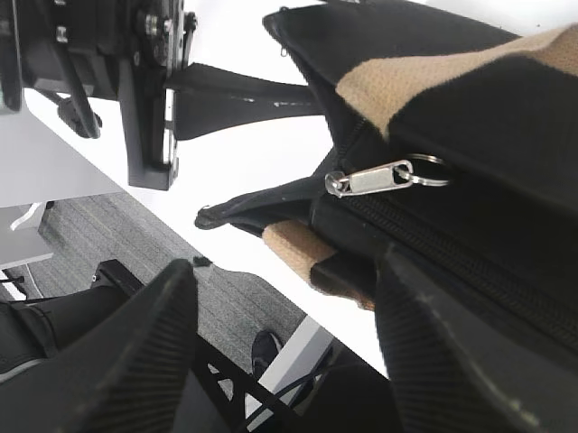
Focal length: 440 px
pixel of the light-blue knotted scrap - light-blue knotted scrap not visible
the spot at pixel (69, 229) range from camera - 1.974 metres
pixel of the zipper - (434, 246)
